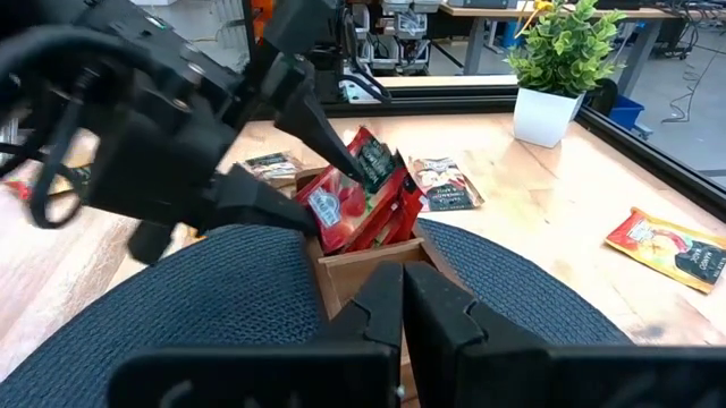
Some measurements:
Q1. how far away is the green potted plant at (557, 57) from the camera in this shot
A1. The depth is 39.8 centimetres.

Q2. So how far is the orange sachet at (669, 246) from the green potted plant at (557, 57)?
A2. Looks like 22.4 centimetres.

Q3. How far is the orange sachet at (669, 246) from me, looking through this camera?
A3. Around 29.9 centimetres.

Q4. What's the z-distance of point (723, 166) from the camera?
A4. Point (723, 166) sits about 210.5 centimetres away.

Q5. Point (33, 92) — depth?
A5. Maybe 14.9 centimetres.

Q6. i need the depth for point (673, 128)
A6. Approximately 251.2 centimetres.

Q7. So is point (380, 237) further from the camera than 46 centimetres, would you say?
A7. nope

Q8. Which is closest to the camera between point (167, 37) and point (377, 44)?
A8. Point (167, 37) sits closer.

